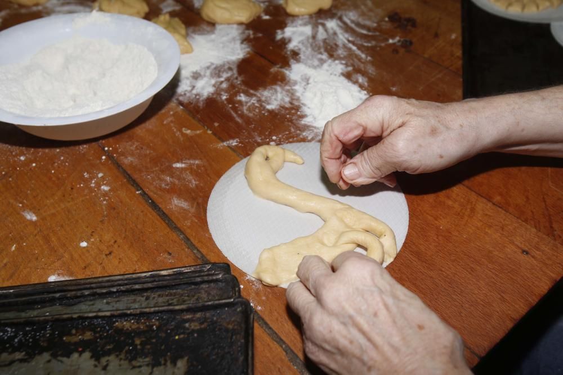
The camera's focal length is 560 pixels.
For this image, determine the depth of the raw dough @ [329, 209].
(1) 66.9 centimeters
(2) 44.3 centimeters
(2) 44.3 centimeters

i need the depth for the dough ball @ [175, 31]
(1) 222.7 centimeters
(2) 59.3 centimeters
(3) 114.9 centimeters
(2) 59.3 centimeters

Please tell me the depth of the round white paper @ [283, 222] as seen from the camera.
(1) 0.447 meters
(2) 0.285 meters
(1) 0.447 meters

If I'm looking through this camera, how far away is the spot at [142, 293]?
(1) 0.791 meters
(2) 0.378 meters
(2) 0.378 meters

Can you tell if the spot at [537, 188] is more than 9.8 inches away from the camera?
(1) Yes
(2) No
(1) Yes

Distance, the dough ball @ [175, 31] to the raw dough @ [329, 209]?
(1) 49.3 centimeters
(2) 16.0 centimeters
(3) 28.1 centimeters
(3) 28.1 centimeters

